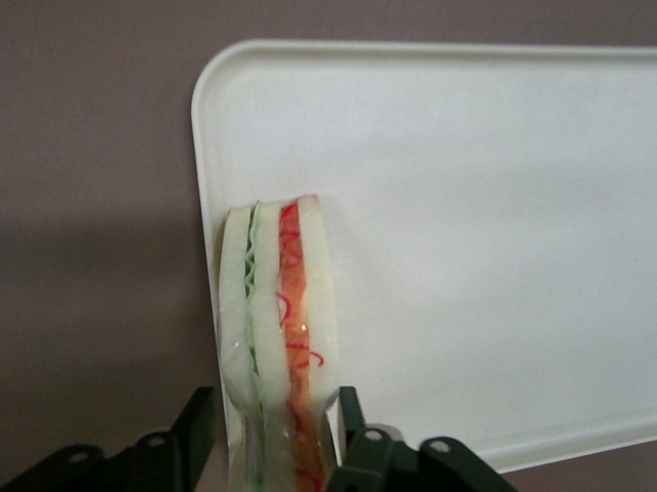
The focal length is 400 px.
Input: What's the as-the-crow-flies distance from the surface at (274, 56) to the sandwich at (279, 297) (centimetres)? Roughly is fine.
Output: roughly 13 centimetres
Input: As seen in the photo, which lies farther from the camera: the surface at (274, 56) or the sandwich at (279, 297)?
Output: The surface at (274, 56) sits farther back.
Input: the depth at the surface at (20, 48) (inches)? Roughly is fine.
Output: The camera is 7 inches from the surface at (20, 48).
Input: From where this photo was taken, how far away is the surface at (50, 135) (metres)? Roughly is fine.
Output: It's roughly 0.19 metres from the lens.
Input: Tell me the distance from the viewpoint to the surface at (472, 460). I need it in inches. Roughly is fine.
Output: Around 4 inches.
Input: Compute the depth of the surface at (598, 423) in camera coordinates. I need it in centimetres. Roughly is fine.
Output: Maybe 29 centimetres.
